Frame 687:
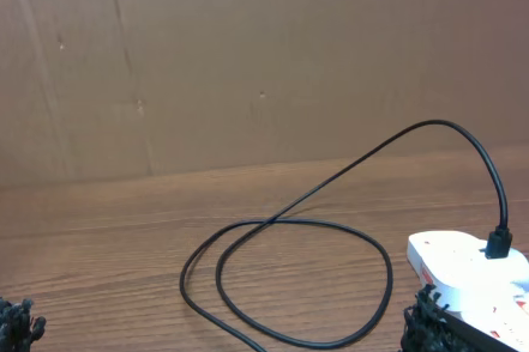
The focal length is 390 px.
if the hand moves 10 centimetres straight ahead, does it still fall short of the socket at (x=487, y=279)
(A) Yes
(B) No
A
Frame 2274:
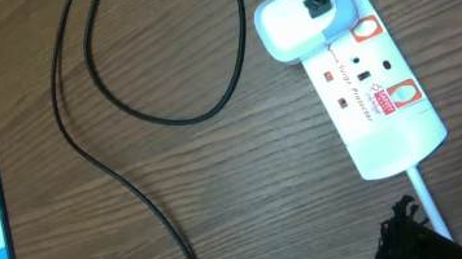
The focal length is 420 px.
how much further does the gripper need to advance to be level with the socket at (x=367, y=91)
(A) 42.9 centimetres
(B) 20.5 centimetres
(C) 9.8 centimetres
B
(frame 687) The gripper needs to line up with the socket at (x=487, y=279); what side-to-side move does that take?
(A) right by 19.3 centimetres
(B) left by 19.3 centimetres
A
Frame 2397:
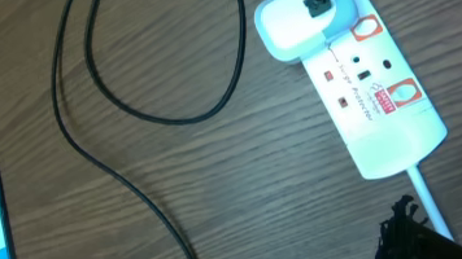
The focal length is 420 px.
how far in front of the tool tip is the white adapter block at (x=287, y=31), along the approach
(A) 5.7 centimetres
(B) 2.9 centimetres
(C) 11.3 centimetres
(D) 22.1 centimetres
D
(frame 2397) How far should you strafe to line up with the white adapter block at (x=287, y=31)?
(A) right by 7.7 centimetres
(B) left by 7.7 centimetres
A
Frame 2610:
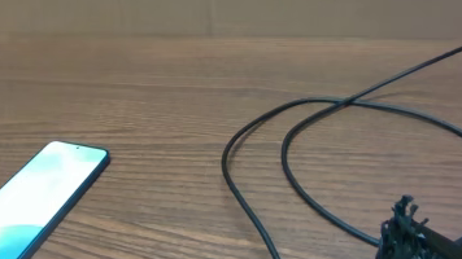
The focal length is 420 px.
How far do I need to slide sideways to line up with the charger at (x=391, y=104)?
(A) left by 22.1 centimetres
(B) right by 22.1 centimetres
B
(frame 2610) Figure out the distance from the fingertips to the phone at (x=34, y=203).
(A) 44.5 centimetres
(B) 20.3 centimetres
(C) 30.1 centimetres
C
